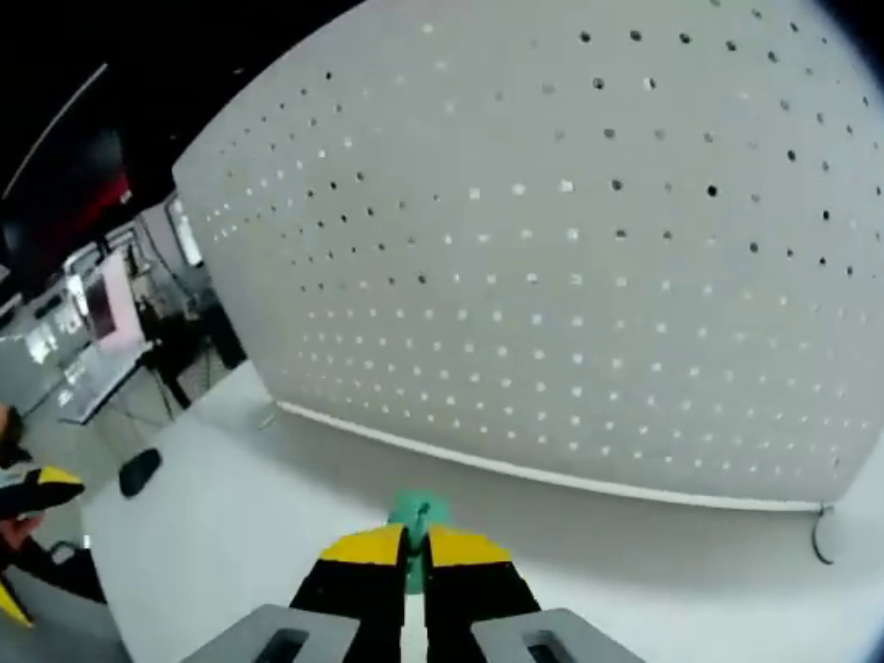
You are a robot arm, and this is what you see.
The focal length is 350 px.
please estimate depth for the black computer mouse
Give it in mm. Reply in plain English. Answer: I'd say 382 millimeters.
